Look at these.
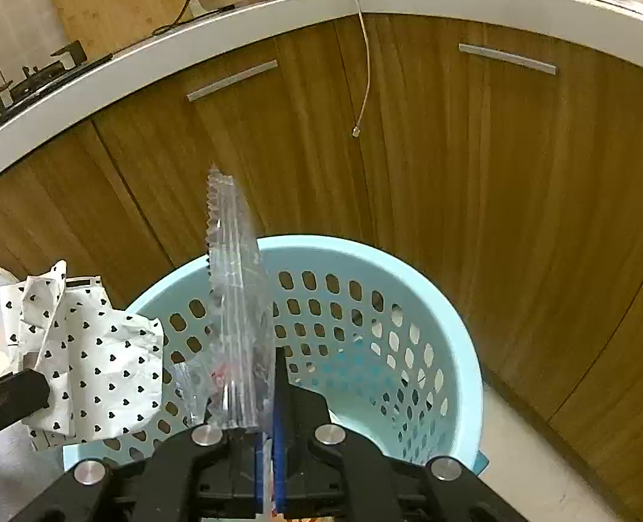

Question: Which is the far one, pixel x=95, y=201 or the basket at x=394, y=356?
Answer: Pixel x=95, y=201, it's more distant.

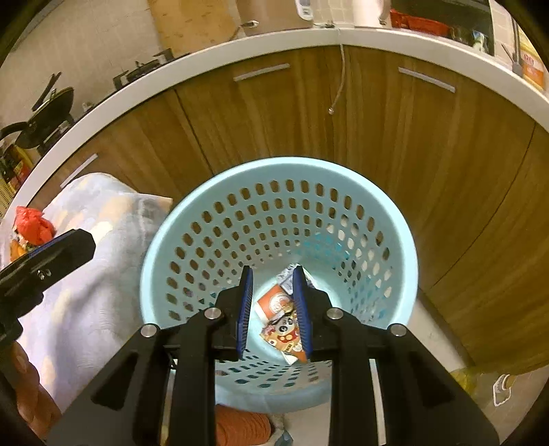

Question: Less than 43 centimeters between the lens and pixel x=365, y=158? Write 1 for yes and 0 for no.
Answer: 0

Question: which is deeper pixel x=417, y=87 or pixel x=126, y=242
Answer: Pixel x=417, y=87, by depth.

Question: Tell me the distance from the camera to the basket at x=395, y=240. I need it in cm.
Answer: 16.9 centimeters or so.

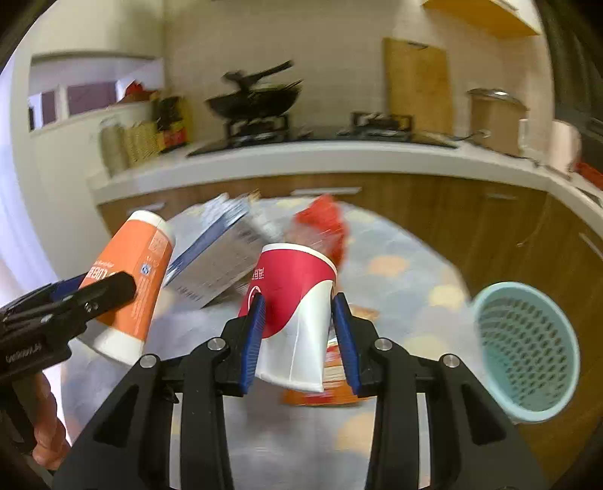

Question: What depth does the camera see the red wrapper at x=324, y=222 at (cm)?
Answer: About 25.5 centimeters from the camera.

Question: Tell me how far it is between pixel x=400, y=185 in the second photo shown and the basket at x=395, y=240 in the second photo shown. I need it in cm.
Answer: The distance is about 46.0 centimeters.

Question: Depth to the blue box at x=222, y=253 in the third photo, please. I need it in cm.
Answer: I'd say 21.4 centimeters.

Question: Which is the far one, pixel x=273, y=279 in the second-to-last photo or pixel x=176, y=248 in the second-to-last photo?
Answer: Pixel x=273, y=279 in the second-to-last photo is further away.

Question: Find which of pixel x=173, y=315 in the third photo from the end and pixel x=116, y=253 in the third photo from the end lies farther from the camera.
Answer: Looks like pixel x=116, y=253 in the third photo from the end.

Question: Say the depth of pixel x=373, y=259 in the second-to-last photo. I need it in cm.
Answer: It's 21.9 centimeters away.

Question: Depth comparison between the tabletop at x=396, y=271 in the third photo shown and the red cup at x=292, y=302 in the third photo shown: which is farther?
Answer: Looks like the tabletop.

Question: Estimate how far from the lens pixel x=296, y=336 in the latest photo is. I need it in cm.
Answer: Close to 10.5 centimeters.

